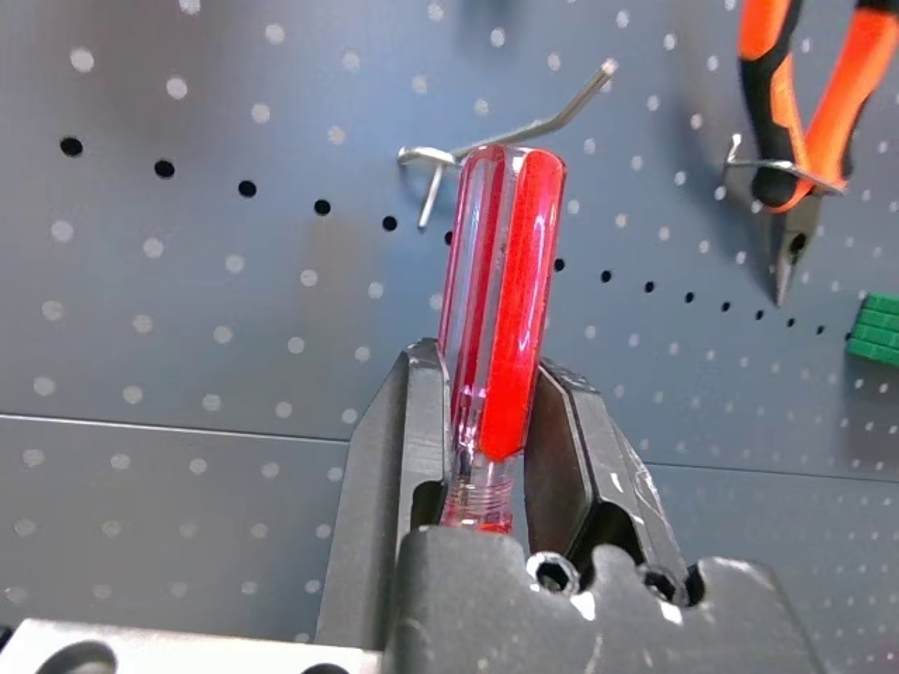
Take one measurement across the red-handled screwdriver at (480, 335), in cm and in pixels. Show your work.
Physical size ≈ 3.2 cm
Edge pixels: (440, 329), (540, 344)
Apparent size = sqrt((540 - 440)^2 + (344 - 329)^2) = 101 px
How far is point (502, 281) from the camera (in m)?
0.157
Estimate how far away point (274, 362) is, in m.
0.206
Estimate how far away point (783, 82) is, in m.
0.208
